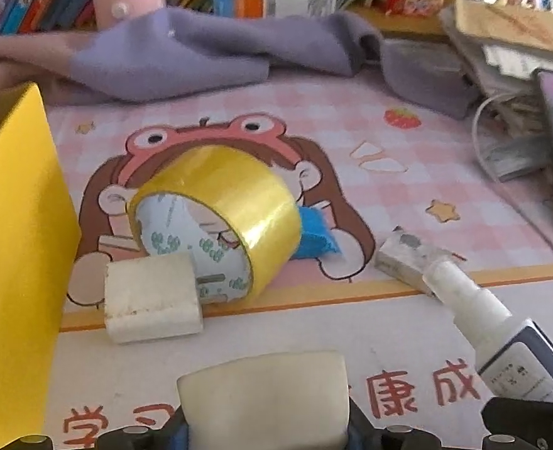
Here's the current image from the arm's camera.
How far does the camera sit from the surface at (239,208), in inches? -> The surface at (239,208) sits about 8.4 in away.
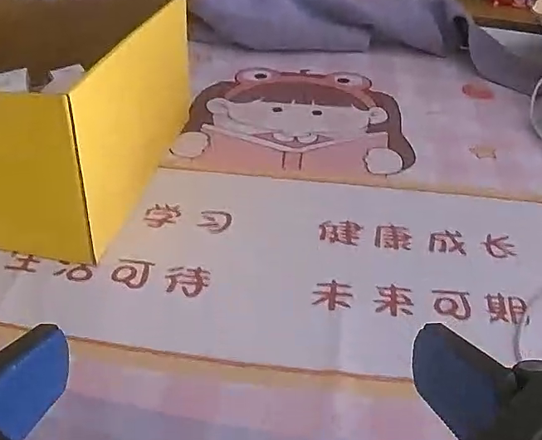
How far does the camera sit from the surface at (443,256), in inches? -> The surface at (443,256) sits about 15.4 in away.
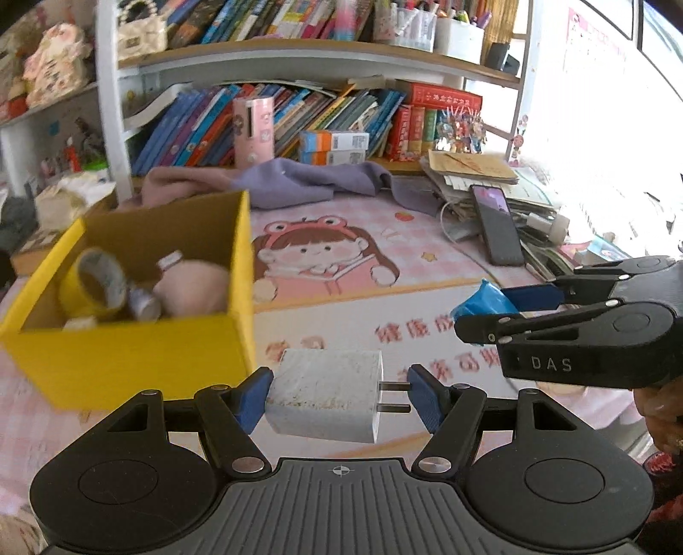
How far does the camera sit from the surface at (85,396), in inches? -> The surface at (85,396) sits about 8.2 in away.
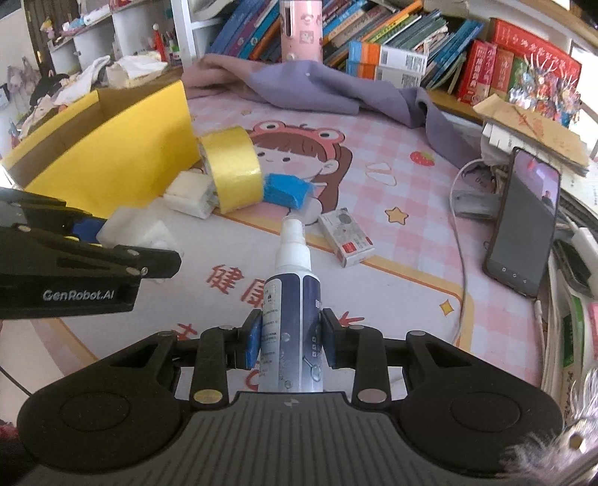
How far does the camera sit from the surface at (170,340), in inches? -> The surface at (170,340) sits about 3.2 in away.
